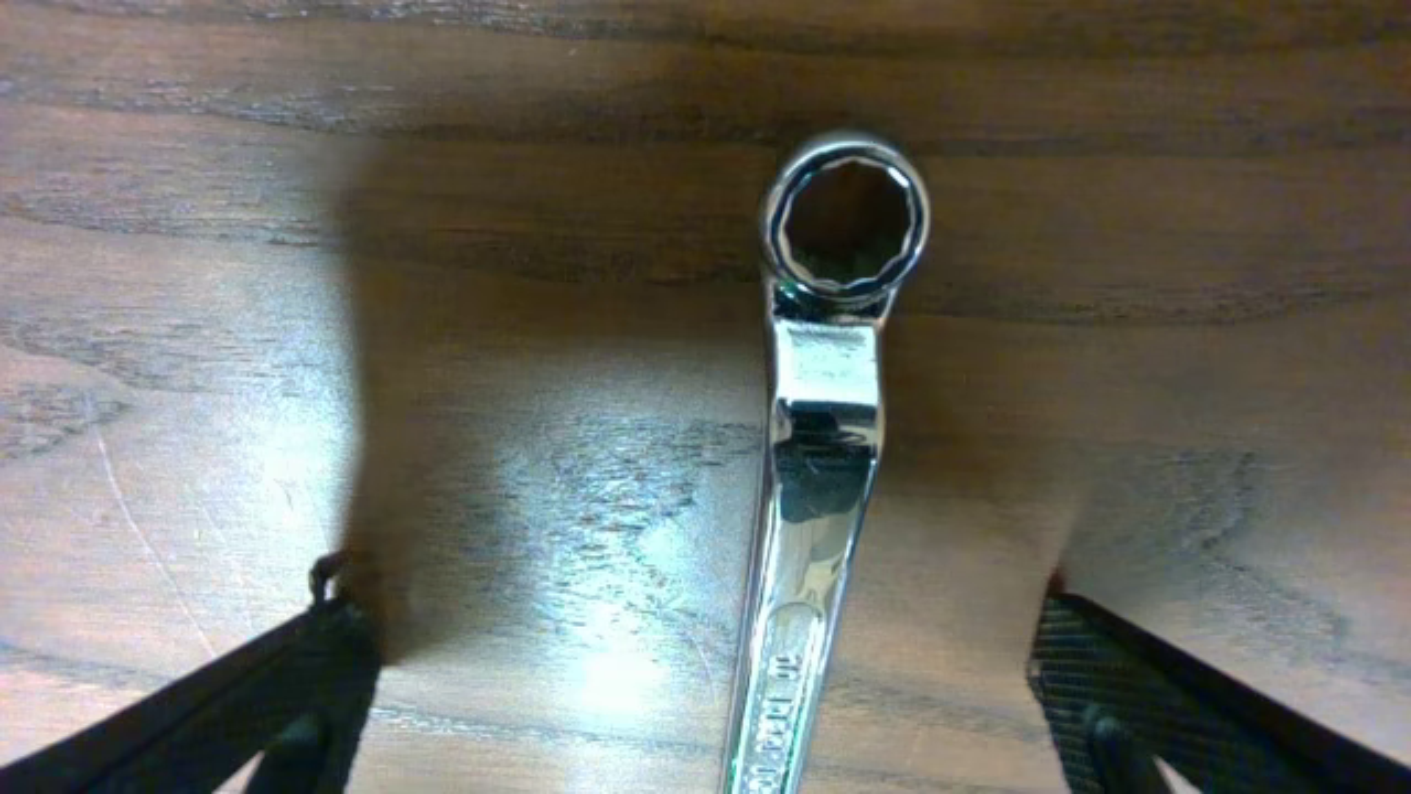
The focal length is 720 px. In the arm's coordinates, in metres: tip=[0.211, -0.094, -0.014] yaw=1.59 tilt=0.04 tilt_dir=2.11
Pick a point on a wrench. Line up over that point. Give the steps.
Wrench: at (827, 442)
Spot straight below the gripper: (697, 643)
Error right in the image ≈ 0.013 m
Error up in the image ≈ 0.038 m
Image right, in the arm's axes = (cos(yaw), sin(yaw)) = (cos(1.59), sin(1.59)) = (-0.019, 1.000)
Image up, in the arm's axes = (-sin(yaw), cos(yaw)) = (-1.000, -0.019)
Move = error right · image right + error up · image up = 0.013 · (-0.019, 1.000) + 0.038 · (-1.000, -0.019) = (-0.038, 0.012) m
Goal = tip + move = (0.211, -0.094) + (-0.038, 0.012) = (0.173, -0.082) m
Length of the move = √((-0.038)² + 0.012²) = 0.040 m
Lined up already (within 0.02 m)? 0.040 ≥ 0.02, so no
